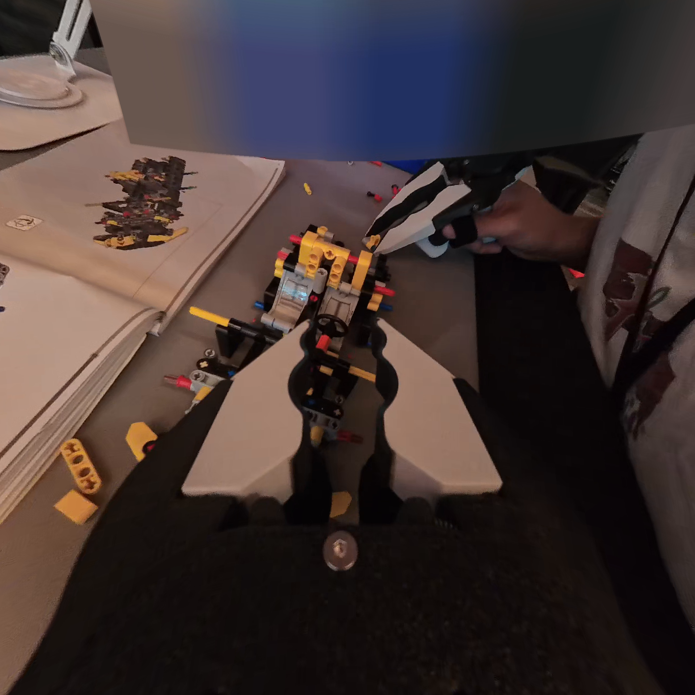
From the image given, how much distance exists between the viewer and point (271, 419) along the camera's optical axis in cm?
7.9

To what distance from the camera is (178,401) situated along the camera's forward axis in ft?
0.58

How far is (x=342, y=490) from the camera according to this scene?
170mm

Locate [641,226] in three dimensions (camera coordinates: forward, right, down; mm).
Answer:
(243, 245, -101)

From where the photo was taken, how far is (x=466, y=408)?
8.3 centimetres

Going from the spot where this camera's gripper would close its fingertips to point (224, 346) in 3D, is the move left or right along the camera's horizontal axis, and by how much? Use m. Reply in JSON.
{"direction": "left", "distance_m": 0.077}

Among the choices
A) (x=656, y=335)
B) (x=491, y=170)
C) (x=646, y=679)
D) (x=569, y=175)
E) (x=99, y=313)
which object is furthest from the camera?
(x=569, y=175)

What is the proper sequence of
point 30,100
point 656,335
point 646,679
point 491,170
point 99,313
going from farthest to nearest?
point 30,100, point 491,170, point 656,335, point 99,313, point 646,679

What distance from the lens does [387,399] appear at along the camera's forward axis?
10.9cm

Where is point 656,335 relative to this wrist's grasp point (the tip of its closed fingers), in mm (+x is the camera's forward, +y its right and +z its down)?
(57, 223, 6)

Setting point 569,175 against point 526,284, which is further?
point 569,175

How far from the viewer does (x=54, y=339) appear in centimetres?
16.3

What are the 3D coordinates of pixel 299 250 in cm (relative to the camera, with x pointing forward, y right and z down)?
(21.3, -3.5, -7.1)

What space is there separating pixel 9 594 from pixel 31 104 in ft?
1.45

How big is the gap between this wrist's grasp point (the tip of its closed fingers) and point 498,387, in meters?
0.14

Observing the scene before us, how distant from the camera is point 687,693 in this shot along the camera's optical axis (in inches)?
5.12

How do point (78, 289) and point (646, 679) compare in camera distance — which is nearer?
point (646, 679)

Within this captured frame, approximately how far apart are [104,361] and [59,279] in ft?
0.22

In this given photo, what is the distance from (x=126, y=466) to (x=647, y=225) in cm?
40.5

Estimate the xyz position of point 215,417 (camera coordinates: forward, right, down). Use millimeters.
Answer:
(80, -36, 19)

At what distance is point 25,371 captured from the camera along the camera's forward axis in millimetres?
152

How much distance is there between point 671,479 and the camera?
0.17m

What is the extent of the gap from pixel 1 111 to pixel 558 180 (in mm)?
1175

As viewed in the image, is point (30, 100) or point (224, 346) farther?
point (30, 100)

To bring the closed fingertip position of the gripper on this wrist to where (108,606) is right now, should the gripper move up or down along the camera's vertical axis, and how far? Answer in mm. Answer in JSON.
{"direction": "down", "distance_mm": 56}

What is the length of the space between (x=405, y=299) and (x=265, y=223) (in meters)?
0.16

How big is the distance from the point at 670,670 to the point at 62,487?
0.972 feet
